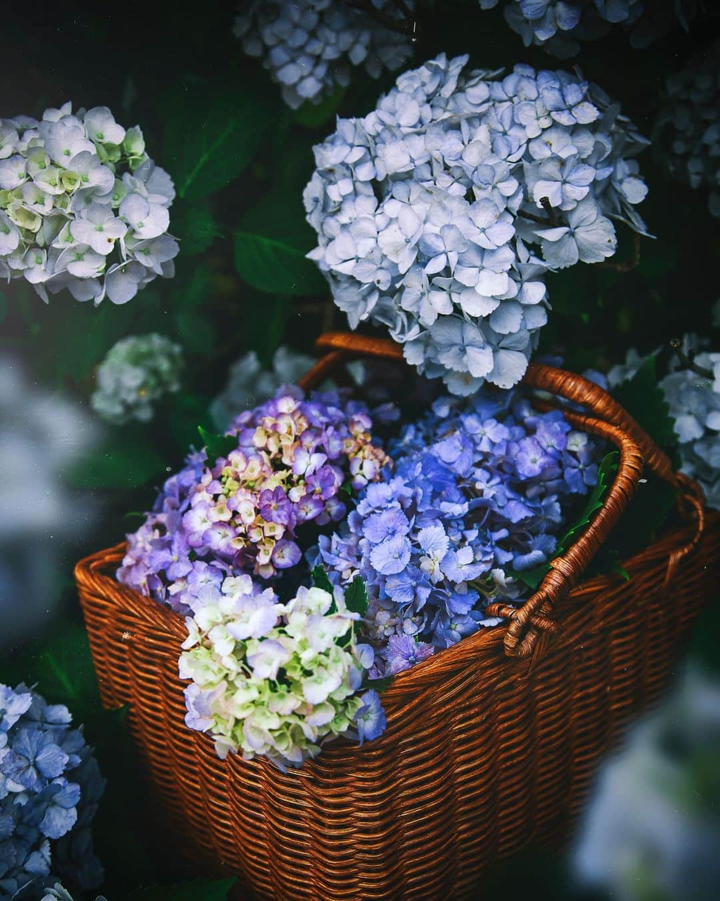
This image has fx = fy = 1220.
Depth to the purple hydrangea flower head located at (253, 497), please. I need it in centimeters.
70.1

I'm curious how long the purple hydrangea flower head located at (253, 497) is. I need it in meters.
0.173

